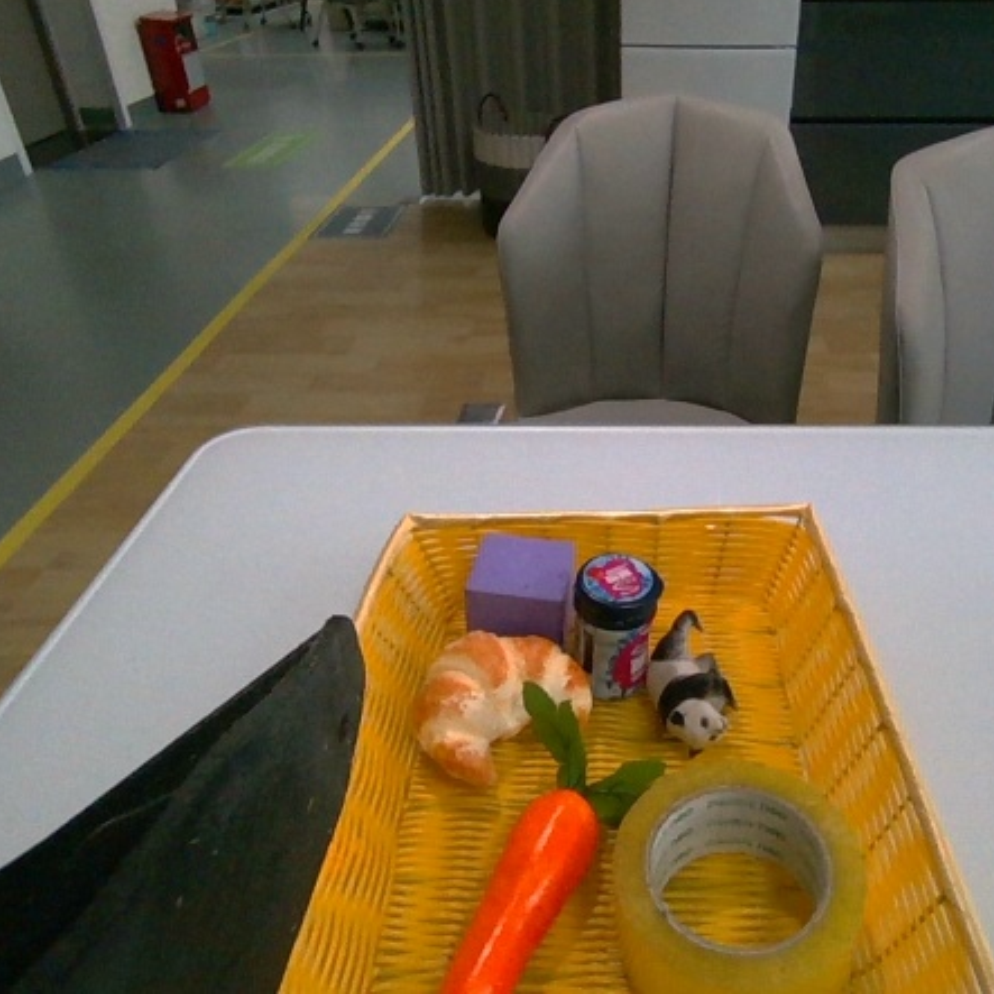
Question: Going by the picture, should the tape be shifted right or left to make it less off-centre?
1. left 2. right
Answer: 1. left

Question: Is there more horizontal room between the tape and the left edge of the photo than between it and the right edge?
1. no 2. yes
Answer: 2. yes

